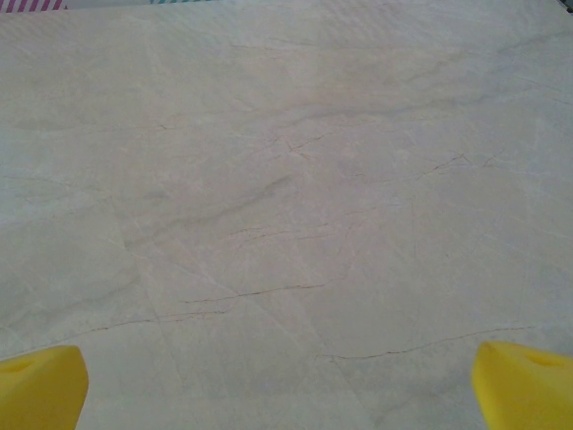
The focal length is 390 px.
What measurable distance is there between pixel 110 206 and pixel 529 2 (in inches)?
15.25

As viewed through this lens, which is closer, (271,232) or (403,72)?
(271,232)

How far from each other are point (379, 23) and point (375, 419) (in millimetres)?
311

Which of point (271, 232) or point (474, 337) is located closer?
point (474, 337)

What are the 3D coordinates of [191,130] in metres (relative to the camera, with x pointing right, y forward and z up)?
(-0.062, 0.249, 0.055)

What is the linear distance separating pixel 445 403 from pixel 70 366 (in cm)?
12.8

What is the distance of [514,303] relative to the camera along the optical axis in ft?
0.555

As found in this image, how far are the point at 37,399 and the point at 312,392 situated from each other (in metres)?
0.099

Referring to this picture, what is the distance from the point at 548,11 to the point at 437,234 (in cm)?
27.7

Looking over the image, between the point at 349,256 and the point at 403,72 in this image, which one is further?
the point at 403,72

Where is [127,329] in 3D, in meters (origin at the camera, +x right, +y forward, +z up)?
(-0.069, 0.165, -0.050)

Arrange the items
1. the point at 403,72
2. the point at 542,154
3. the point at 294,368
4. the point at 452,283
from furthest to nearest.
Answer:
the point at 403,72, the point at 542,154, the point at 452,283, the point at 294,368

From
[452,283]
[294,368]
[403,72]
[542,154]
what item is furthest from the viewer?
[403,72]

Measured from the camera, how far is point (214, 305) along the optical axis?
0.561 feet

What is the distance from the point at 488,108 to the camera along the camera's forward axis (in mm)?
255

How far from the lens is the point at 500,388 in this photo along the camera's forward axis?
0.084m

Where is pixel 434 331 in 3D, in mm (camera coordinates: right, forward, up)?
(62, 162, -48)

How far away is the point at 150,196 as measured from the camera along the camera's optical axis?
0.700 ft

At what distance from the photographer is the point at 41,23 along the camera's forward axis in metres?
0.357

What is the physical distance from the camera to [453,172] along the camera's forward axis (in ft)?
0.720

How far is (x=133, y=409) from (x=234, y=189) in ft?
0.386

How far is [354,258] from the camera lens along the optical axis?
18.5 cm

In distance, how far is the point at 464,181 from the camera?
215mm
